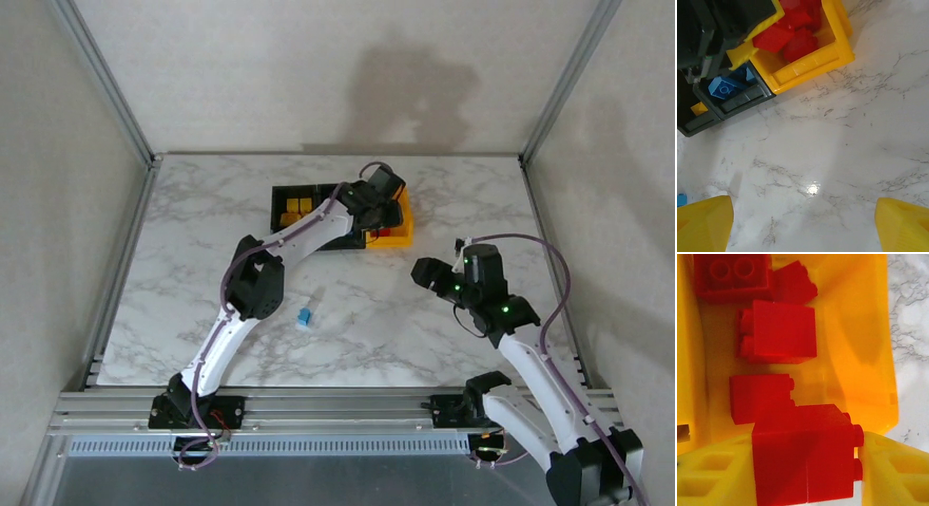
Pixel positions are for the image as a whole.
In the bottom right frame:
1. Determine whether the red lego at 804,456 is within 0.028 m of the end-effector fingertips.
Yes.
